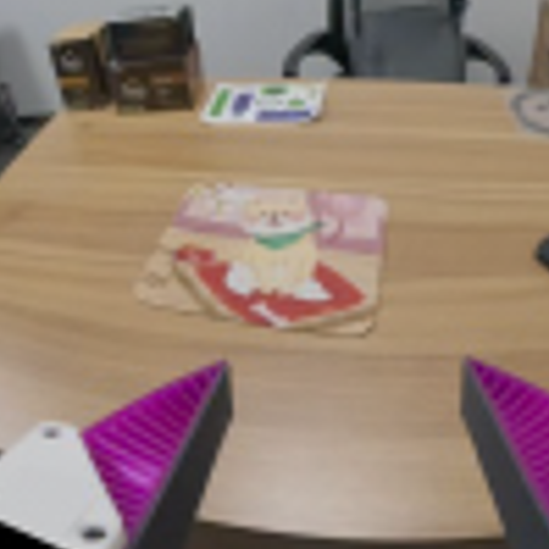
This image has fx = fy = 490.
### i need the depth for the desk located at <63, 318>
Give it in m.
0.507 m, roughly.

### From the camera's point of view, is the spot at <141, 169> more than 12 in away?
Yes.

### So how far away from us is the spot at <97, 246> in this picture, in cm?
Close to 58.0 cm.

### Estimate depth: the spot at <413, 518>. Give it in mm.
Depth: 337 mm.

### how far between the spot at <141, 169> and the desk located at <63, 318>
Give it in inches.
My estimate is 10.7 in.

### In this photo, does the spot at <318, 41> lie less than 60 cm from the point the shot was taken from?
No.

